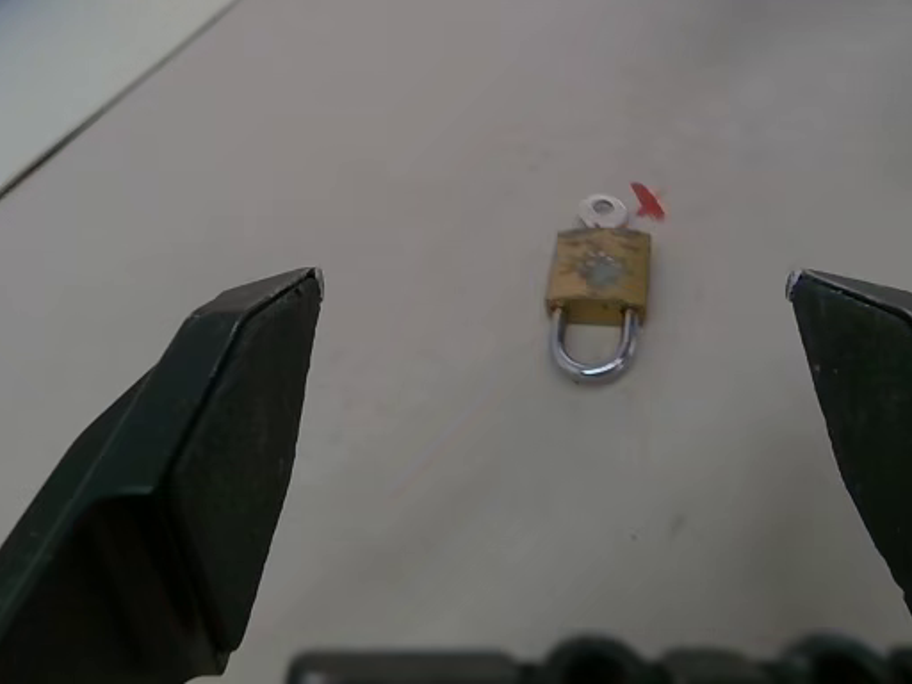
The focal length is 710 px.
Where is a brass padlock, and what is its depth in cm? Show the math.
Position in the image: (601, 264)
Edge pixels: (545, 299), (645, 308)
Apparent size = √((645 - 545)² + (308 - 299)²) = 100 px
Real size ≈ 2.4 cm
Depth = focal length × real size / apparent size = 710 × 2.4 / 100 = 17.0 cm
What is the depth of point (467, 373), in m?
0.168
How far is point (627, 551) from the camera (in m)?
0.134
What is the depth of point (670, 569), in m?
0.129
